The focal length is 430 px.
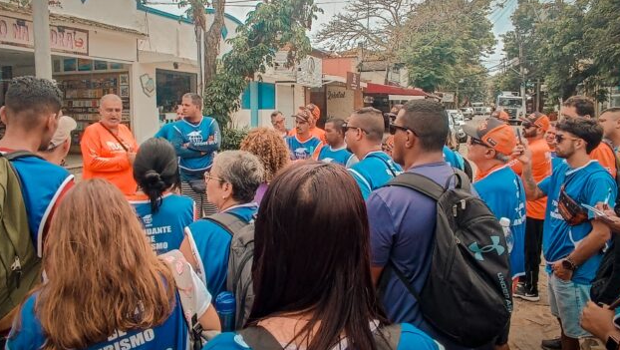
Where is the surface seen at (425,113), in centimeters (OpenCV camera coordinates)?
(61, -33, 228)

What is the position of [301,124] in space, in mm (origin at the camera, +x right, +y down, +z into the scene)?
(-140, -786, 6447)

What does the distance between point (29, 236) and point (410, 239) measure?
1.70 m

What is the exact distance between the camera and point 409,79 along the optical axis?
2428cm

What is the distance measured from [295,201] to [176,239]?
5.98 feet

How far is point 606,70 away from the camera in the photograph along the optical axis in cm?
1490

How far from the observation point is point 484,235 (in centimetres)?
201

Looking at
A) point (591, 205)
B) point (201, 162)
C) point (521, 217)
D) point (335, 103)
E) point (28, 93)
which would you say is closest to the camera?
point (28, 93)

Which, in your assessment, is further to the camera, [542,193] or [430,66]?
[430,66]

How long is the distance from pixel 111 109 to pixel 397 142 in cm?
342

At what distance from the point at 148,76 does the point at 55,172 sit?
10110 millimetres

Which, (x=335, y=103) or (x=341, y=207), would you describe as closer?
(x=341, y=207)

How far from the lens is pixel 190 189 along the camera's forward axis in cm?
567

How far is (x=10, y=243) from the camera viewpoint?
183cm

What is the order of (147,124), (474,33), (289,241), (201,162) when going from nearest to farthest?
(289,241) < (201,162) < (147,124) < (474,33)

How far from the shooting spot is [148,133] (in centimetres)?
1119

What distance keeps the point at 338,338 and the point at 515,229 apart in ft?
9.80

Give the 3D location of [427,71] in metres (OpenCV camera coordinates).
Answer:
(6.37, -5.74, 23.34)

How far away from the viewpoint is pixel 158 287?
56.5 inches

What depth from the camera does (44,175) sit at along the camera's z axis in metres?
1.95

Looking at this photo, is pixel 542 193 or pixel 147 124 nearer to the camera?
pixel 542 193

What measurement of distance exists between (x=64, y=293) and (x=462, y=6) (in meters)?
29.5

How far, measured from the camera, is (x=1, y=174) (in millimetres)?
1827
